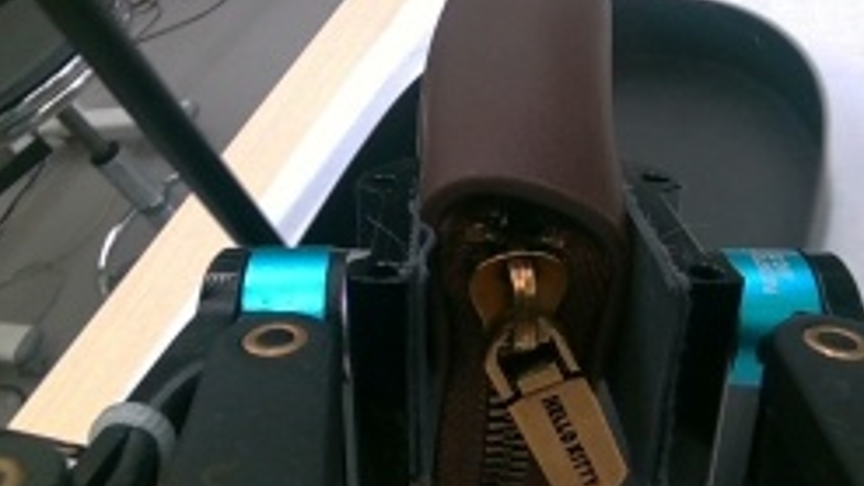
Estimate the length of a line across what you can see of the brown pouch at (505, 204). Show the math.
Physical size ≈ 2.5 cm
Edges: (421, 207), (620, 200)
Apparent size = √((620 − 421)² + (207 − 200)²) = 199 px
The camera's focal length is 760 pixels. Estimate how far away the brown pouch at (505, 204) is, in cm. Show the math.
Depth = focal length × physical size ÷ apparent size = 760 × 2.5 ÷ 199 = 9.5 cm
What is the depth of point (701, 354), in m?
0.08
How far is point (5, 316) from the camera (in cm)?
148.5
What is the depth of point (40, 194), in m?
1.75
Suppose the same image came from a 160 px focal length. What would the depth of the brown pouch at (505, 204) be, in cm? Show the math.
Depth = focal length × physical size ÷ apparent size = 160 × 2.5 ÷ 199 = 2.0 cm
